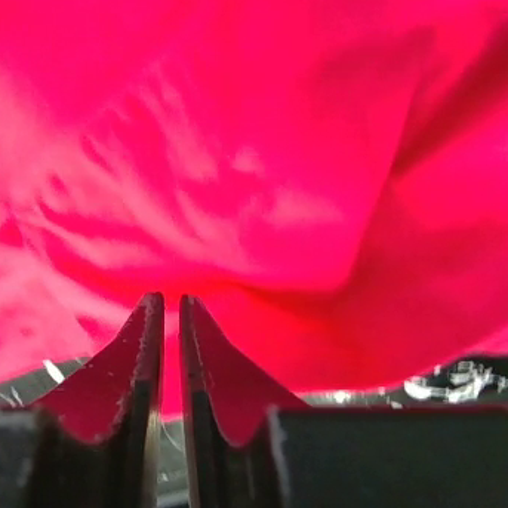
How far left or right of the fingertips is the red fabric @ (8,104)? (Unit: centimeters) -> left 4.9 cm
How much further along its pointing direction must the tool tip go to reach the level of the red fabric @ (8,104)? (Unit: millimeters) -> around 63 mm
